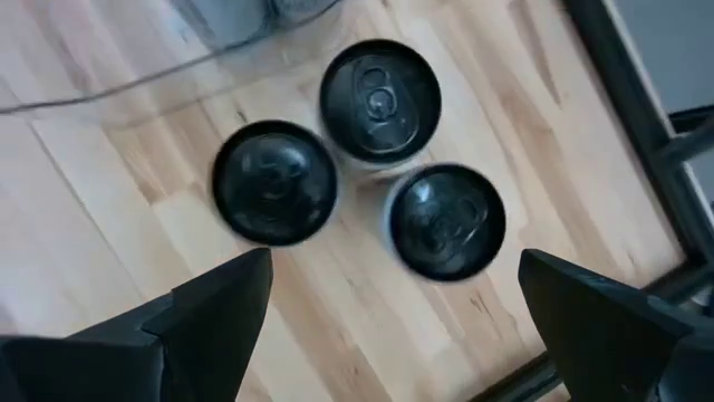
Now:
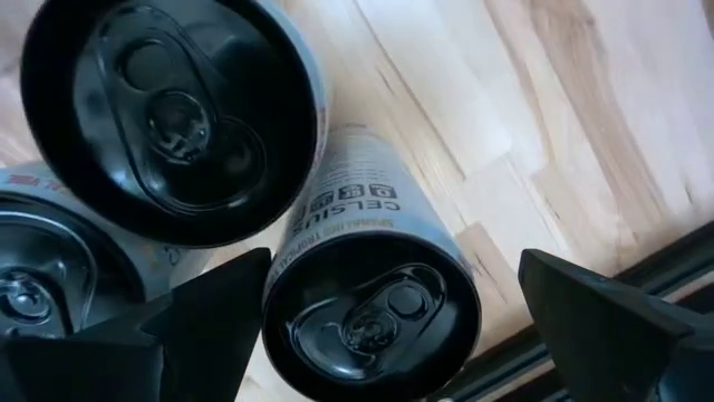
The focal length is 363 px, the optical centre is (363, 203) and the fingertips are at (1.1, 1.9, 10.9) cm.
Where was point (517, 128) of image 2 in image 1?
[507, 194]
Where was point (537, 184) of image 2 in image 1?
[521, 237]
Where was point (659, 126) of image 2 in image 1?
[602, 205]
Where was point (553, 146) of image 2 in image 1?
[531, 210]
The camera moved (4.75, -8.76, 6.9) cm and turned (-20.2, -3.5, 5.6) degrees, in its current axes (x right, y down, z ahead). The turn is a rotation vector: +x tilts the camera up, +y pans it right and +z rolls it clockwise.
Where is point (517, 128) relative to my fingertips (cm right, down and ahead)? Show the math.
Match in image 1: (507, 194)
Lens distortion: small
With the camera's turn undone = (507, 194) rotated by (20.2, 3.5, -5.6) degrees = (539, 40)
Parallax in y = 40 − 128 = -88 px
Pixels from centre = 40 − 203 = -163 px
Depth = (focal length × move down − pixels from centre × move ahead) ÷ parallax = (363 × (-8.76) − (-163) × 6.9) ÷ (-88) = (-3179.88 − (-1124.7)) ÷ (-88) = -2055.18 ÷ (-88) = 23.4 cm
Right of the camera = (x − centre x) × depth ÷ focal length = (517 − 363) × 23.4 ÷ 363 = 9.9 cm
Down from the camera = (y − centre y) × depth ÷ focal length = (128 − 203) × 23.4 ÷ 363 = -4.8 cm
Offset = (right, down, depth) − fingertips = (9.9, -4.8, 23.4) − (1.1, 1.9, 10.9) = (8.8, -6.7, 12.5) cm
Is that point where the fingertips would close? no
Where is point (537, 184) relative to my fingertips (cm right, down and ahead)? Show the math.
Match in image 1: (521, 237)
Lens distortion: small
With the camera's turn undone = (521, 237) rotated by (20.2, 3.5, -5.6) degrees = (551, 88)
Parallax in y = 88 − 184 = -96 px
Pixels from centre = 88 − 203 = -115 px
Depth = (focal length × move down − pixels from centre × move ahead) ÷ parallax = (363 × (-8.76) − (-115) × 6.9) ÷ (-96) = (-3179.88 − (-793.5)) ÷ (-96) = -2386.38 ÷ (-96) = 24.9 cm
Right of the camera = (x − centre x) × depth ÷ focal length = (537 − 363) × 24.9 ÷ 363 = 11.9 cm
Down from the camera = (y − centre y) × depth ÷ focal length = (184 − 203) × 24.9 ÷ 363 = -1.3 cm
Offset = (right, down, depth) − fingertips = (11.9, -1.3, 24.9) − (1.1, 1.9, 10.9) = (10.8, -3.2, 14.0) cm
Is that point where the fingertips would close? no
